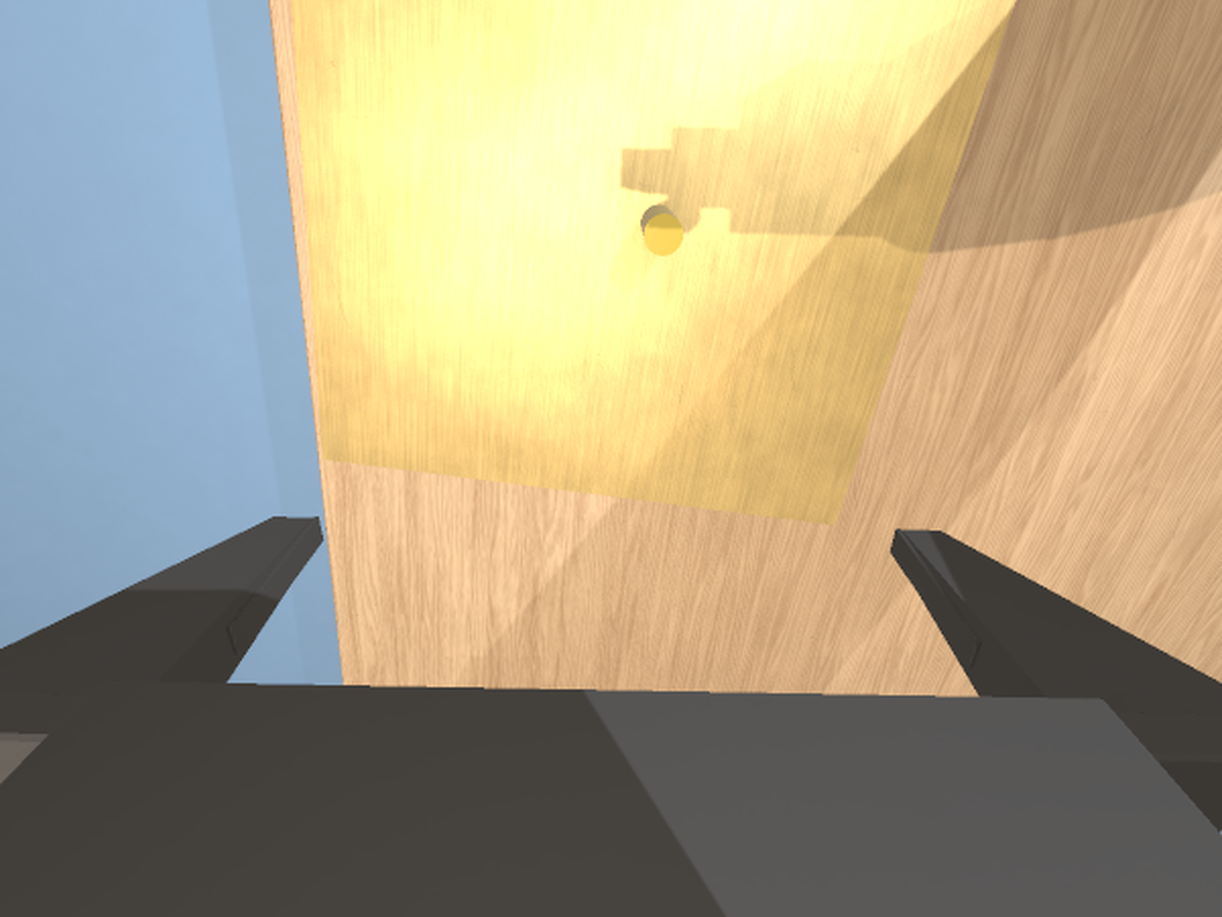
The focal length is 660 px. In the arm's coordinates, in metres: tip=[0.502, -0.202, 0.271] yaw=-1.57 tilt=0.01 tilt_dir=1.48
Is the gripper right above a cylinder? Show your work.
Cylinder: at (661, 230)
Spot straight below the gripper: (617, 250)
Error right in the picture ≈ 0.025 m
Error up in the picture ≈ 0.020 m
Picture right, in the arm's axes = (cos(yaw), sin(yaw)) = (cos(-1.57), sin(-1.57)) = (0.001, -1.000)
Picture up, in the arm's axes = (-sin(yaw), cos(yaw)) = (1.000, 0.001)
Move = error right × picture right + error up × picture up = 0.025 × (0.001, -1.000) + 0.020 × (1.000, 0.001) = (0.020, -0.025) m
Goal = tip + move = (0.502, -0.202) + (0.020, -0.025) = (0.522, -0.227) m
Length of the move = √(0.020² + (-0.025)²) = 0.032 m
Lined up (within 0.02 m)? 0.032 ≥ 0.02, so no
